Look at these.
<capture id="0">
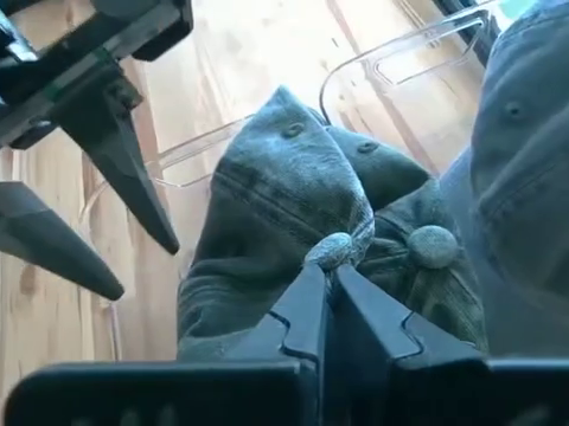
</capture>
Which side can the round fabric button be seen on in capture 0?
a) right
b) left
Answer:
a
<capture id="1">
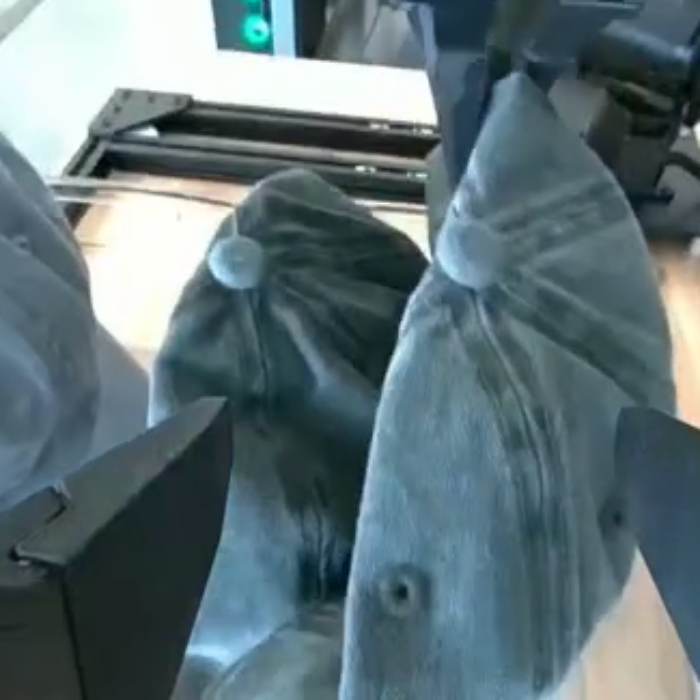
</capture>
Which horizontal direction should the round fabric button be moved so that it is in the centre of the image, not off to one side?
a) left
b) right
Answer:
b
